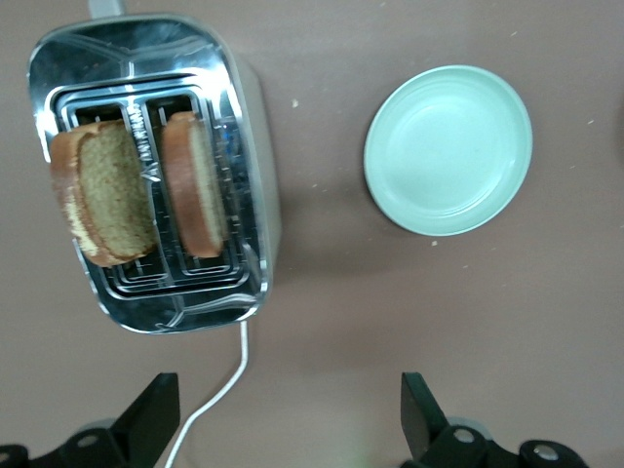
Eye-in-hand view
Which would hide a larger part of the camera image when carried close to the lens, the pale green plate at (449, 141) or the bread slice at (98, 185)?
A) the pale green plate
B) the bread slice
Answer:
A)
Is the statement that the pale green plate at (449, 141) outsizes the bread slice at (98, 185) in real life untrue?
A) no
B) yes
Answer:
A)
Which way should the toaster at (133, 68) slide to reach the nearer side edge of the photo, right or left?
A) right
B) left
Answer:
B)
